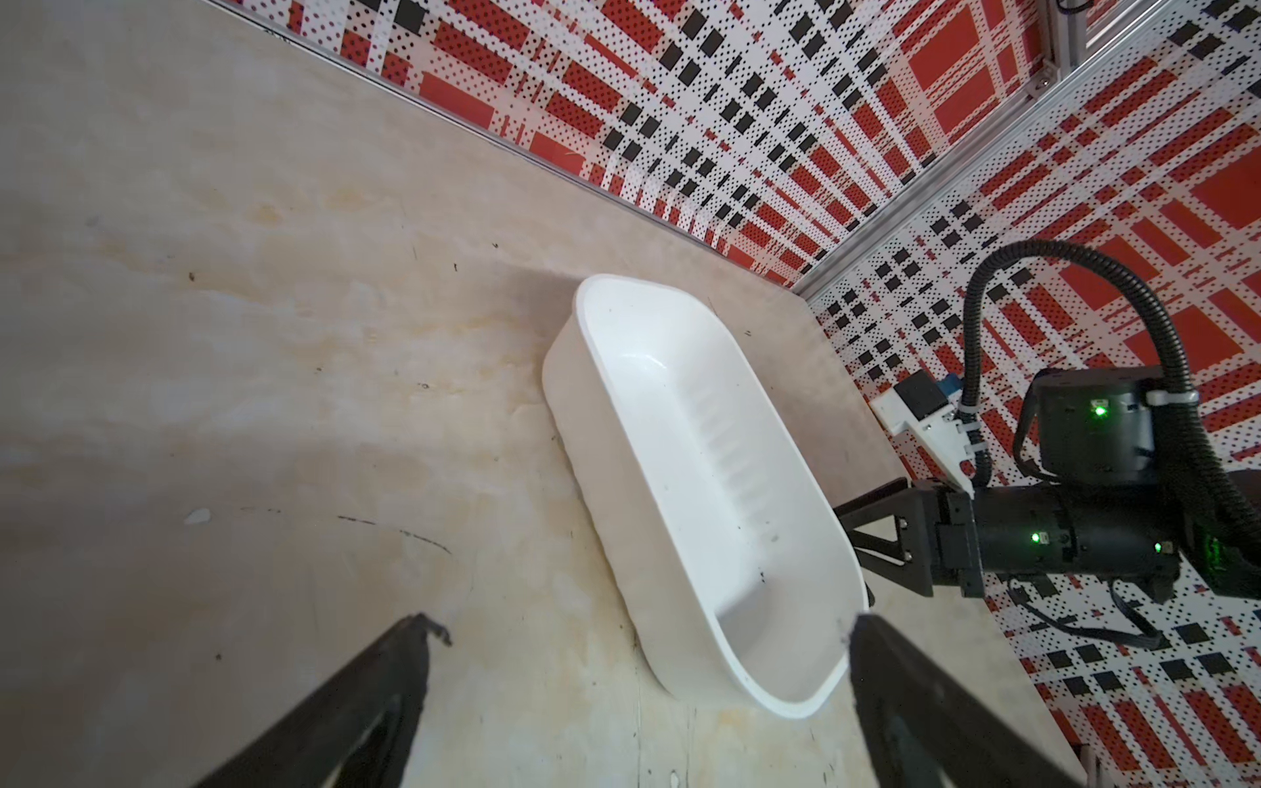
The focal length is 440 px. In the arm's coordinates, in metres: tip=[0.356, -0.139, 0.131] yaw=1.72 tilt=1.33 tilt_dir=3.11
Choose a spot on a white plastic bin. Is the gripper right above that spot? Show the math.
White plastic bin: at (733, 562)
Where the gripper would land: (449, 743)
Offset right in the picture ≈ 0.172 m
Offset up in the picture ≈ 0.114 m
Picture right, in the arm's axes = (cos(yaw), sin(yaw)) = (cos(1.72), sin(1.72)) = (-0.149, 0.989)
Picture up, in the arm's axes = (-sin(yaw), cos(yaw)) = (-0.989, -0.149)
Move = offset right × picture right + offset up × picture up = 0.172 × (-0.149, 0.989) + 0.114 × (-0.989, -0.149) = (-0.138, 0.153) m
New position = tip + move = (0.356, -0.139) + (-0.138, 0.153) = (0.218, 0.014) m
Distance to move = √((-0.138)² + 0.153²) = 0.206 m
Lined up (within 0.02 m)? 0.206 ≥ 0.02, so no
